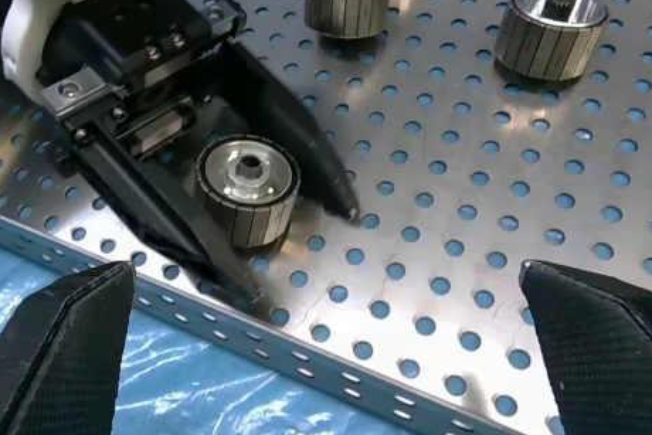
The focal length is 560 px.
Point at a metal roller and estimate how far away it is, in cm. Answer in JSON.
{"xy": [550, 29], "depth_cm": 19.3}
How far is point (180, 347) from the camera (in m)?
0.201
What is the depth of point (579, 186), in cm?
18.8
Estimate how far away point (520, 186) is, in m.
0.193
